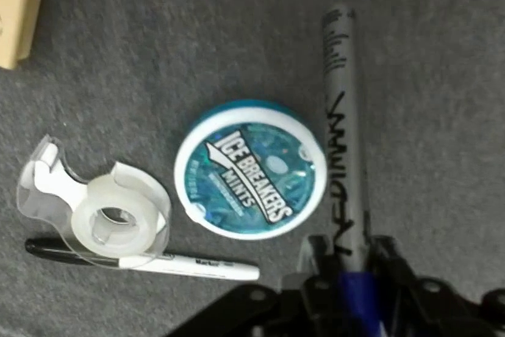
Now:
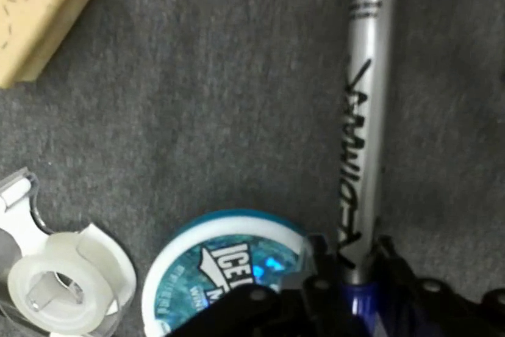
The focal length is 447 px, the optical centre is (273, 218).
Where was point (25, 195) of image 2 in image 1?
[56, 158]
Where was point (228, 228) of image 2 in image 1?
[221, 123]
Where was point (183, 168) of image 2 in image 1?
[172, 88]
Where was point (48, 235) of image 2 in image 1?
[86, 185]
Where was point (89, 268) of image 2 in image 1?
[131, 193]
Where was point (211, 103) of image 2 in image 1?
[174, 24]
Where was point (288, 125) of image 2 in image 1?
[242, 20]
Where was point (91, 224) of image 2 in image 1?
[116, 163]
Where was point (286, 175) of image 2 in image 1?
[256, 63]
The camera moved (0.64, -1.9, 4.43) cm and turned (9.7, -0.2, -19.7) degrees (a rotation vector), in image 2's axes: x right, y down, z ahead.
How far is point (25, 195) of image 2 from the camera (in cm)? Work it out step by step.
In image 1: (56, 158)
Lens distortion: small
Corrected for the turn = (56, 158) rotated by (-9.7, 0.2, 19.7) degrees = (82, 165)
Parallax in x = 82 - 25 = 57 px
Pixels from centre = 82 - 273 = -191 px
Depth = (focal length * move right - pixels from centre * move ahead) / parallax = (447 * 0.64 - (-191) * 4.43) / 57 = (286.08 - (-846.13)) / 57 = 1132.21 / 57 = 19.9 cm
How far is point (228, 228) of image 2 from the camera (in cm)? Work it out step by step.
In image 1: (221, 123)
Lens distortion: small
Corrected for the turn = (221, 123) rotated by (-9.7, 0.2, 19.7) degrees = (245, 187)
Parallax in y = 187 - 228 = -41 px
Pixels from centre = 187 - 218 = -31 px
Depth = (focal length * move down - pixels from centre * move ahead) / parallax = (447 * (-1.9) - (-31) * 4.43) / (-41) = (-849.3 - (-137.33)) / (-41) = -711.97 / (-41) = 17.4 cm
